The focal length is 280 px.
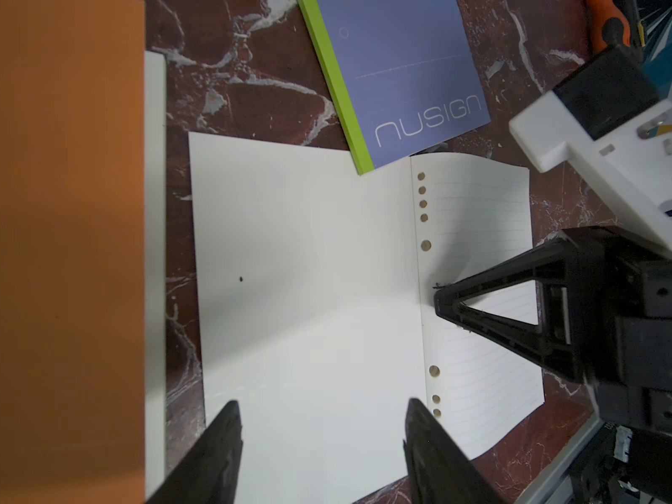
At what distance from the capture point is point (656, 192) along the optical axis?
12.6 centimetres

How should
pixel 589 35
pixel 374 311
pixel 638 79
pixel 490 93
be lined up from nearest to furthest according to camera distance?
pixel 638 79, pixel 374 311, pixel 490 93, pixel 589 35

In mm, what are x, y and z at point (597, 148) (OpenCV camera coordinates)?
(117, -44, 133)

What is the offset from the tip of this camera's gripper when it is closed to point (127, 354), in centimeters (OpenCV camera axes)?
(-7.4, -1.4, 0.8)

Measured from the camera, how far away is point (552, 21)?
326mm

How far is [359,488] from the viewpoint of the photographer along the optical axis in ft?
0.605

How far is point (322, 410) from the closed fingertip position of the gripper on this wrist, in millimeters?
88

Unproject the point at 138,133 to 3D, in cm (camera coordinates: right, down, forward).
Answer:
(-7.6, -4.2, 10.3)

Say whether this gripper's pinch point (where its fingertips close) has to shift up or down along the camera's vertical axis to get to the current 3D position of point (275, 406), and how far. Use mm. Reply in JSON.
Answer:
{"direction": "down", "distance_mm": 32}

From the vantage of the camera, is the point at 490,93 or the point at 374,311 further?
the point at 490,93

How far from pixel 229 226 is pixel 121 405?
8.6 cm

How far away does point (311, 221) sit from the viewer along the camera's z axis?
0.174 metres

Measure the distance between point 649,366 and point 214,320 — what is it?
0.188 m

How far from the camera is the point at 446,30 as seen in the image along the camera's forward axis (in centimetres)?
23.9

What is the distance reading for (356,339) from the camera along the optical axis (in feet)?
0.614

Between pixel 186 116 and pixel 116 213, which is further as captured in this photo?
pixel 186 116

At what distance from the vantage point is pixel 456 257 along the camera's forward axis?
0.236 metres

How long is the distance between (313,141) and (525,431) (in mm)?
309

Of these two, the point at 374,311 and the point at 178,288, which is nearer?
the point at 178,288

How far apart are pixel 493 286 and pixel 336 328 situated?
0.098 metres

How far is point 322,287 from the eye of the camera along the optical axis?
0.176 m

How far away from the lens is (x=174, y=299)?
0.136 metres

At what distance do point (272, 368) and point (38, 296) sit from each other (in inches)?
4.19

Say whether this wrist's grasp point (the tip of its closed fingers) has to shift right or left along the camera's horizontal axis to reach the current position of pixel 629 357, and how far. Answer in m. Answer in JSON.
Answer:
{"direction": "right", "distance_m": 0.122}

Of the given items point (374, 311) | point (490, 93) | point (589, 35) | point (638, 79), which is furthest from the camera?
point (589, 35)

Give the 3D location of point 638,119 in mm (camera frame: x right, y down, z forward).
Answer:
(128, -53, 126)

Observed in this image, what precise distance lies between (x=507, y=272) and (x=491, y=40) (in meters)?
0.226
